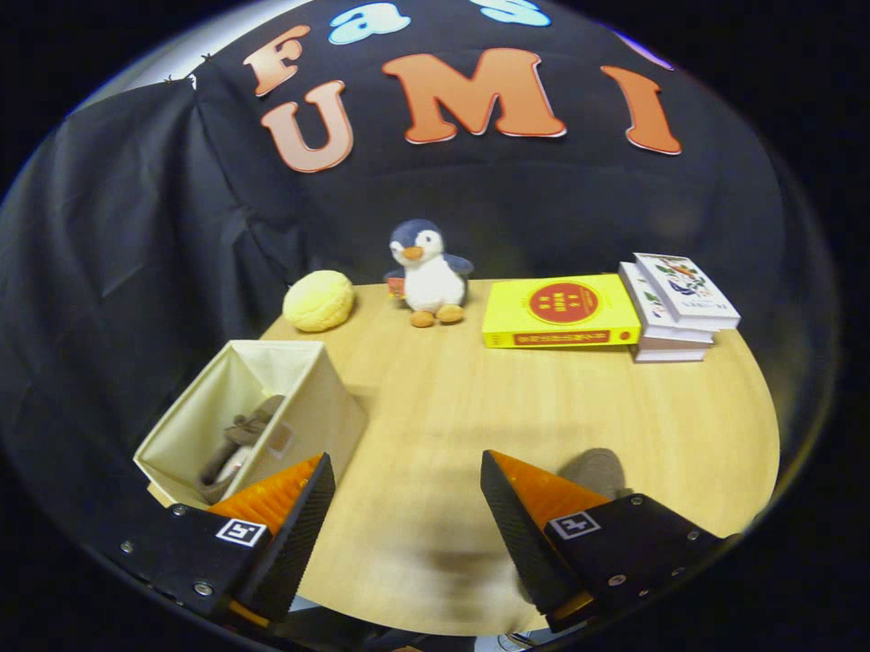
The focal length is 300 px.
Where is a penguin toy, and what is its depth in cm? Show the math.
Position in the image: (428, 272)
Endpoints: (403, 278), (470, 263)
Apparent span = √((470 − 403)² + (278 − 263)²) = 69 px
Actual span ≈ 13.4 cm
Depth = focal length × actual span ÷ apparent span = 300 × 13.4 ÷ 69 = 58.3 cm
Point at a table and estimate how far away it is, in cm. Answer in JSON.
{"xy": [451, 407], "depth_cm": 42.0}
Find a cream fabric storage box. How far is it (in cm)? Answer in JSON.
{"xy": [324, 407], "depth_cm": 32.6}
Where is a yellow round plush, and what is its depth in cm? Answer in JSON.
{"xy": [319, 300], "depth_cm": 60.7}
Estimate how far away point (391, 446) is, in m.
0.39
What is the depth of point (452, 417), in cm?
40.6
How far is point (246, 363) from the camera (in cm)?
41.1
